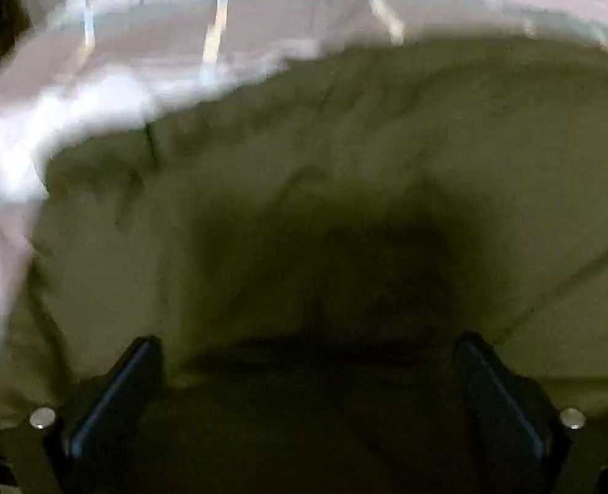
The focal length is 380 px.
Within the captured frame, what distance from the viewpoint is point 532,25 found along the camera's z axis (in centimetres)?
38.8

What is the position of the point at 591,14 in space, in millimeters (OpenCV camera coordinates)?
(538, -426, 441)

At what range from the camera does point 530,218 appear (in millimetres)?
173

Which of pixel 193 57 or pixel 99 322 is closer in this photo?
pixel 99 322

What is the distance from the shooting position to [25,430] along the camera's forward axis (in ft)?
0.20

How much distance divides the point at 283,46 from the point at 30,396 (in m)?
0.36

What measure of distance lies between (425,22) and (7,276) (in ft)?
1.59

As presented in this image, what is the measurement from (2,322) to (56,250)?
0.07 metres

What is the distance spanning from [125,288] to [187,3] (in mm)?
409

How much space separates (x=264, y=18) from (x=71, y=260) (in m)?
0.33

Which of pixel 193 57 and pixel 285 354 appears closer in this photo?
pixel 285 354

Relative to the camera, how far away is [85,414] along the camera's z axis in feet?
0.24

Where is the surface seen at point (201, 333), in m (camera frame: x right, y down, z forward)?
(-0.050, 0.043, 0.177)

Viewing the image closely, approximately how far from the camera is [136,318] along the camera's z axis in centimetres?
18.5

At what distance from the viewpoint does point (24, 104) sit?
0.33m

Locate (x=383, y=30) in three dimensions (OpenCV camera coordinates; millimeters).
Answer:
(85, -230, 349)

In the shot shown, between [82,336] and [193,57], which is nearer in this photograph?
[82,336]

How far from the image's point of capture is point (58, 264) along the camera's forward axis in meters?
0.21

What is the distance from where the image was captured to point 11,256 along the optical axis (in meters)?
0.23

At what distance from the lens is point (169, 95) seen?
301 mm

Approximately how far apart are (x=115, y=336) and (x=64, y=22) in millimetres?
547
